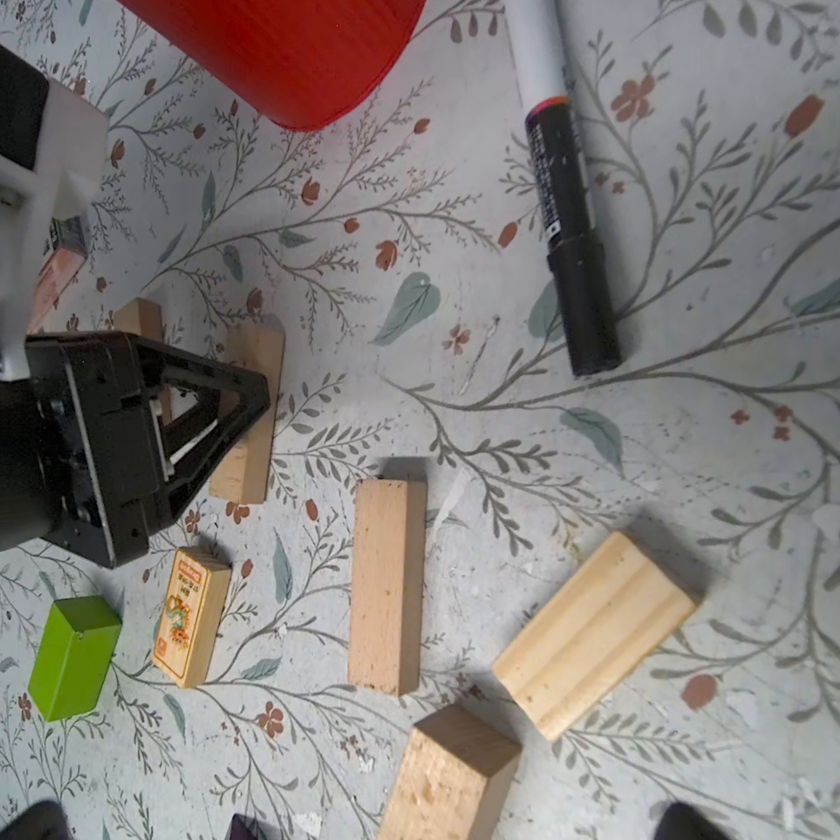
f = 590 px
the loose wood block at pixel (386, 586) width estimate (inches) = 1.1
